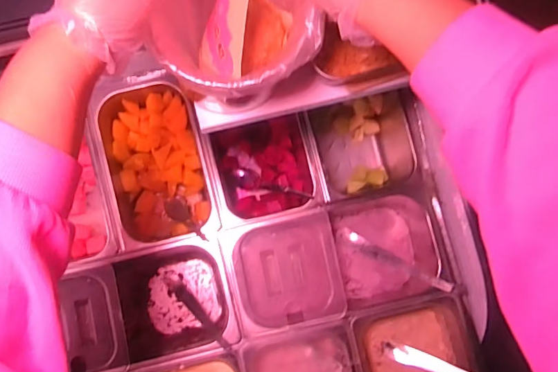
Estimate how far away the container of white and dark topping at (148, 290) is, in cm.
68.7
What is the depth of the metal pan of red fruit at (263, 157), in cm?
69.5
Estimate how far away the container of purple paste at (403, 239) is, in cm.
69.1
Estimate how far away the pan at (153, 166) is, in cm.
69.7
